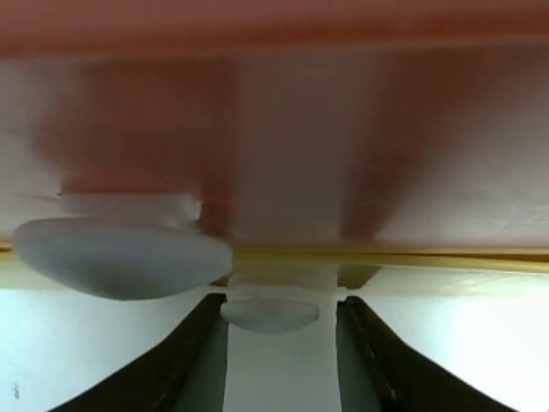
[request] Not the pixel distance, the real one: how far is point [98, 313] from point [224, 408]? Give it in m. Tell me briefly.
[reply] Estimated: 0.047 m.
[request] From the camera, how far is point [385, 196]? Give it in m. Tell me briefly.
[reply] 0.082 m.
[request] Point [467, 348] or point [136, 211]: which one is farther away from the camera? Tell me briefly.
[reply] Point [467, 348], I'd say.
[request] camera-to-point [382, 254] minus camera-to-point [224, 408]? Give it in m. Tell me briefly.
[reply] My estimate is -0.049 m.
